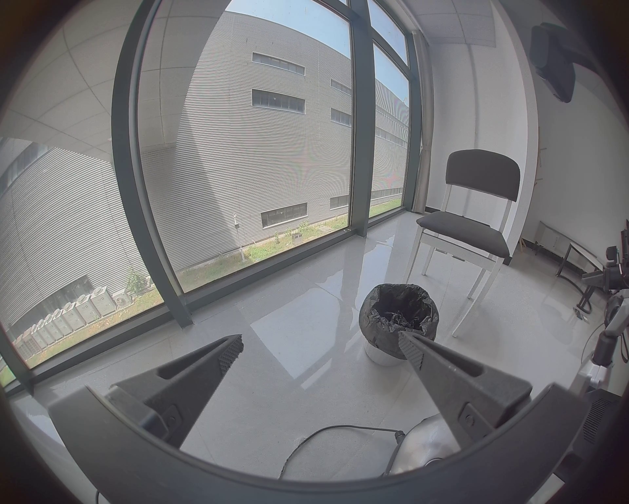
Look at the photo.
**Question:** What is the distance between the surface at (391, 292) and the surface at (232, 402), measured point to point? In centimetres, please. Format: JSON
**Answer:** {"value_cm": 61.8}

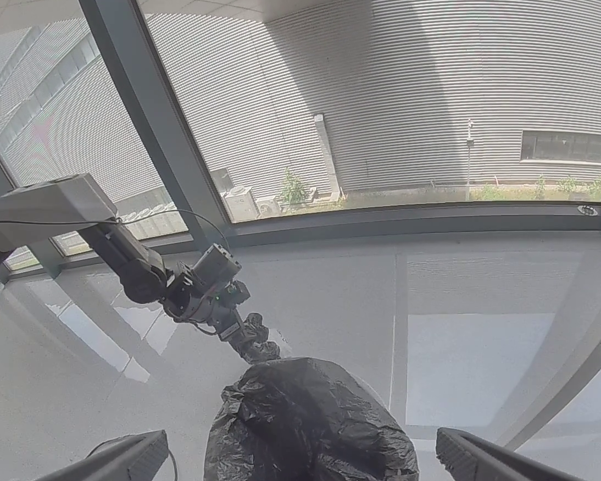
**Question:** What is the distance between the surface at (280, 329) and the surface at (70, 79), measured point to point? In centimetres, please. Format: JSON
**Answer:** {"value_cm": 116.0}

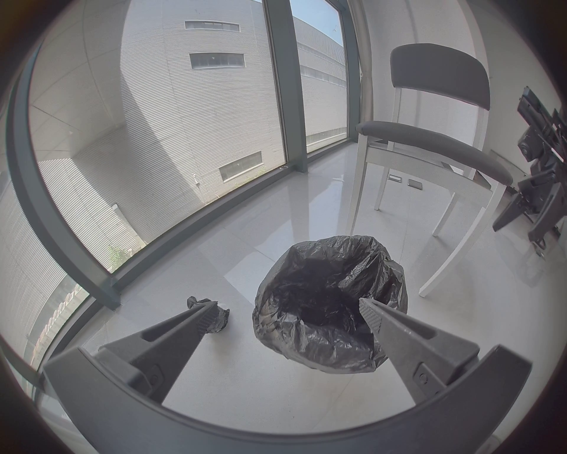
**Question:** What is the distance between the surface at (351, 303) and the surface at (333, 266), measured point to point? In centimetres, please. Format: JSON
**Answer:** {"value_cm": 8.3}

